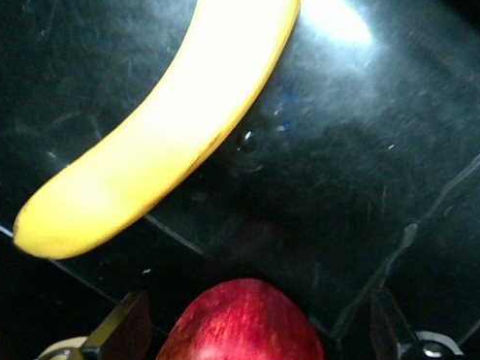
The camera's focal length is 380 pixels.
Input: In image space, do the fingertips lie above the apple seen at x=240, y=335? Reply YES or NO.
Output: YES.
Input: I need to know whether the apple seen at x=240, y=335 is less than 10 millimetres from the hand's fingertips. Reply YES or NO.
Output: NO.
